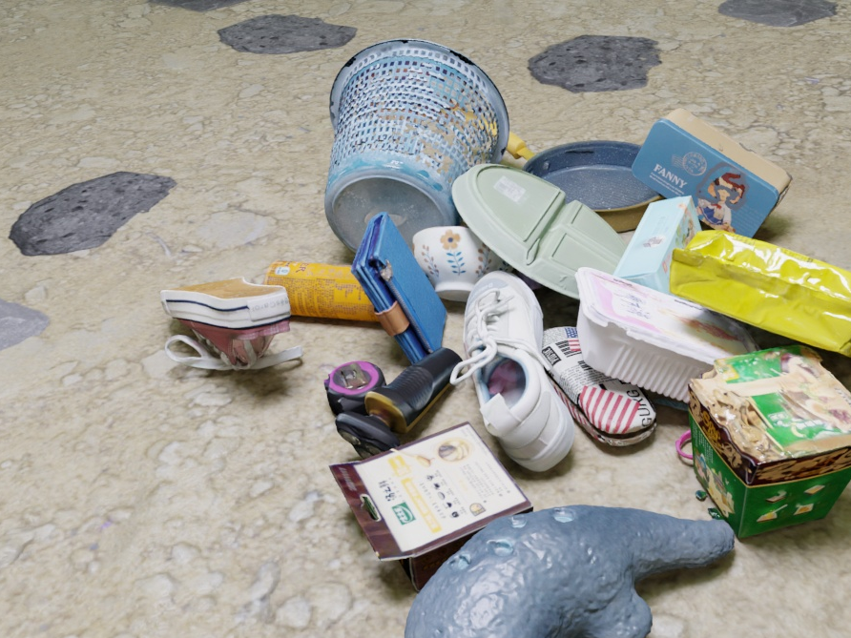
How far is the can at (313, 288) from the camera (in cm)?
93.6
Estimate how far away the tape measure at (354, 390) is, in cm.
81.6
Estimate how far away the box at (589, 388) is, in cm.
80.8
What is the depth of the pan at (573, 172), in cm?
115.6
